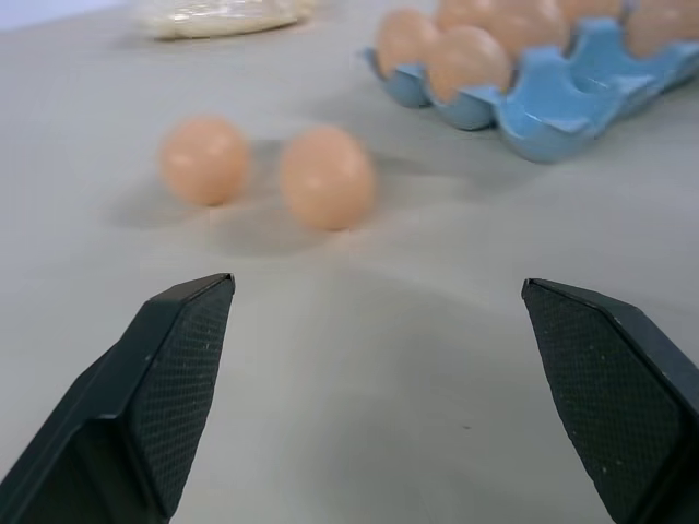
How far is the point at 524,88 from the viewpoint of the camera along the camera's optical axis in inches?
7.82

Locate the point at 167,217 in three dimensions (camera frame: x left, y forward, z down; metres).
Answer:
(0.090, 0.212, -0.023)

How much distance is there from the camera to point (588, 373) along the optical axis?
76mm

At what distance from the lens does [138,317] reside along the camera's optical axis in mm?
72

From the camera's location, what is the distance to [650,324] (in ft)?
0.232

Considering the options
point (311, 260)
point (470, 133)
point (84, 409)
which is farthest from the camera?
point (470, 133)

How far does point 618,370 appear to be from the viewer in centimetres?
6.8

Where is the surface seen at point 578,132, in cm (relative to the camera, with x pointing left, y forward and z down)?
(-10.3, 19.2, -5.9)

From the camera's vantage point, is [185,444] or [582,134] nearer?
[185,444]

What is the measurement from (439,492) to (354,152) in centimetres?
12.8

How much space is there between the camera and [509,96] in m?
0.199

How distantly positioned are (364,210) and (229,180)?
67 millimetres

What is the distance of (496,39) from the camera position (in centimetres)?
21.7

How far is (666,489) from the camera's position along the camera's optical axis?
6.0cm

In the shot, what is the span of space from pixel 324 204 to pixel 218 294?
0.088m

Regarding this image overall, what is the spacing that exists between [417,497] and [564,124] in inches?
6.57

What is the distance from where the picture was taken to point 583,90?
0.671 feet

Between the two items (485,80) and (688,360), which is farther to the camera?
(485,80)

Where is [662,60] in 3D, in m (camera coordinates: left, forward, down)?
(-0.154, 0.209, -0.100)

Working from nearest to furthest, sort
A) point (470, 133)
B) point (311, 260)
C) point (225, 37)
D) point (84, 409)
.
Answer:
point (84, 409)
point (311, 260)
point (470, 133)
point (225, 37)

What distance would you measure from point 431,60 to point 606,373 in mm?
179

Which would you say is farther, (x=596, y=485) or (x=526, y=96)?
(x=526, y=96)

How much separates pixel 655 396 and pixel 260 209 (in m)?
0.177
